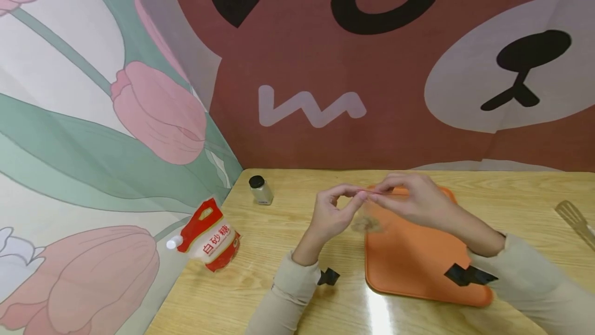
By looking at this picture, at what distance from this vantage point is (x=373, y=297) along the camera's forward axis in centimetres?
43.3

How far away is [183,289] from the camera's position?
527mm

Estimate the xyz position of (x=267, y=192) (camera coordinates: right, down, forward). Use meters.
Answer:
(-0.082, 0.083, 0.654)

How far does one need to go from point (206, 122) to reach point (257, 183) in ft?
0.82

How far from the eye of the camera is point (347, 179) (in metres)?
0.70

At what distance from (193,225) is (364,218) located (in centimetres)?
35.0

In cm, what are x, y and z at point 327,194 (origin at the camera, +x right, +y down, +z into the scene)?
(5.3, 5.0, 36.5)

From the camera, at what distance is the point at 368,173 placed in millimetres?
707

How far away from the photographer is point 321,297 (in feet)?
1.49

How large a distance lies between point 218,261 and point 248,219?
0.491 feet

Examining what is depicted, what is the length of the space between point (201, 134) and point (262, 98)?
0.21m

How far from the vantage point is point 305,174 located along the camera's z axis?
2.501ft

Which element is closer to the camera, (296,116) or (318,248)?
(318,248)

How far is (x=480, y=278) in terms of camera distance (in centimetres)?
28.0

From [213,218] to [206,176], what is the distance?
203 mm

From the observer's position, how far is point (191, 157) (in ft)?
1.91

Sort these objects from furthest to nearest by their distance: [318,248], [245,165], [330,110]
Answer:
1. [245,165]
2. [330,110]
3. [318,248]

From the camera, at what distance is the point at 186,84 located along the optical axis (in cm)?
57.7

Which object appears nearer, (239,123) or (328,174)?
(239,123)

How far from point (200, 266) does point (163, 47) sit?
0.59 metres

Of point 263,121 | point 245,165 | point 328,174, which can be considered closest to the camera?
point 263,121

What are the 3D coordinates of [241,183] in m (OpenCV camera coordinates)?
(-0.194, 0.061, 0.786)

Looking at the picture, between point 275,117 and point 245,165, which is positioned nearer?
point 275,117
